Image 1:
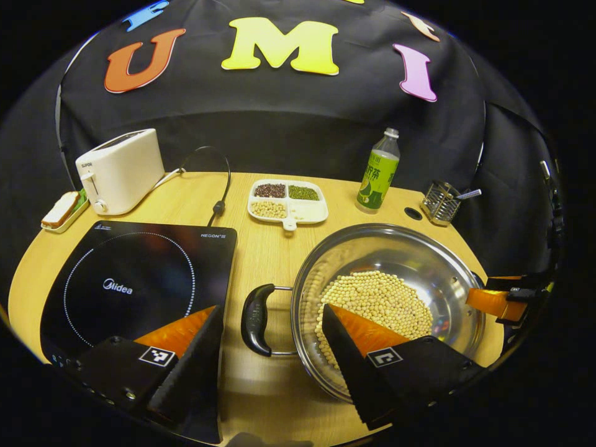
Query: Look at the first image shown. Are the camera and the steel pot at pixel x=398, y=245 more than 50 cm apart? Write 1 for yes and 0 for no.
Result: 0
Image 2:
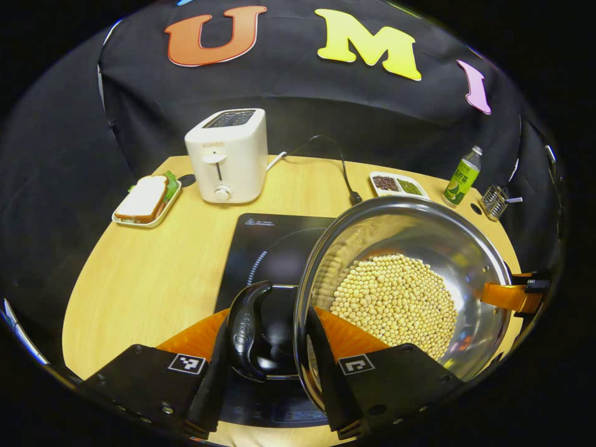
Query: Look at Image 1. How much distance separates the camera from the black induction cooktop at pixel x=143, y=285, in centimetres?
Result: 15.4 cm
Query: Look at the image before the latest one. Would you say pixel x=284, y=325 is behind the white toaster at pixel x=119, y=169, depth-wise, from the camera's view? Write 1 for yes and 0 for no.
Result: 0
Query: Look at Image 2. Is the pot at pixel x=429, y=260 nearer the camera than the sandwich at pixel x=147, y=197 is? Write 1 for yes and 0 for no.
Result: 1
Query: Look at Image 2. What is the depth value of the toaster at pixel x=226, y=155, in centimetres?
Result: 26.8 cm
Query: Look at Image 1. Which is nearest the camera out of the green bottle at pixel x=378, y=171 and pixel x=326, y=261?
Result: pixel x=326, y=261
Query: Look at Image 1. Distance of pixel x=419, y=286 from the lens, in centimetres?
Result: 24.3 cm
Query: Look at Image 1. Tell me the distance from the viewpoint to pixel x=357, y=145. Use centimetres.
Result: 55.0 cm
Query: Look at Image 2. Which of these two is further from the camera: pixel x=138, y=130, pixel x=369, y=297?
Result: pixel x=138, y=130
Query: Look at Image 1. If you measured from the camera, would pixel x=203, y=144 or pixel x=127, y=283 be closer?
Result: pixel x=127, y=283
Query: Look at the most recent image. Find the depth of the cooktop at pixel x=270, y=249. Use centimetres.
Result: 24.1 cm
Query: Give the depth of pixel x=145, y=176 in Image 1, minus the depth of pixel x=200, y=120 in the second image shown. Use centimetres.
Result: -10.3 cm
